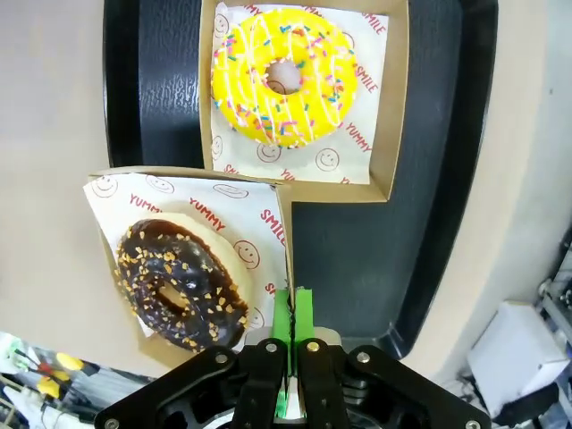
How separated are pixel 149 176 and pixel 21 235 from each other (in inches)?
11.95

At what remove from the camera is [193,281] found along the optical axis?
0.14 metres

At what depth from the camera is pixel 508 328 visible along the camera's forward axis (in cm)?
138.1

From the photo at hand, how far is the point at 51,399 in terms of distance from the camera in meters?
0.62

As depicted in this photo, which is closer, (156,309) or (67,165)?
(156,309)

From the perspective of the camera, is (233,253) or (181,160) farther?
(181,160)

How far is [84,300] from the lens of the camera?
341 mm

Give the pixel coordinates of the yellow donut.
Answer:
[283, 78]

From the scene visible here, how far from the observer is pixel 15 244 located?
30.7 cm

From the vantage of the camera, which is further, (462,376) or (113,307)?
(462,376)

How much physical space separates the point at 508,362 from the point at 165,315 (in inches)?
71.79

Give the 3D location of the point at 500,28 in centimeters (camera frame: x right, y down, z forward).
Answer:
(17.7, -16.2, 19.3)

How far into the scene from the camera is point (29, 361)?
60.8 cm

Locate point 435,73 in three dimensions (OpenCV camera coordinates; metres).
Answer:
(0.115, -0.115, 0.214)

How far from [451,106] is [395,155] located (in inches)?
2.93

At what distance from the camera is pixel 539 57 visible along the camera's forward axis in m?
0.20

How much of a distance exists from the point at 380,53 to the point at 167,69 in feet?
0.52

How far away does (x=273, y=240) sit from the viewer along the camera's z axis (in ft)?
0.48
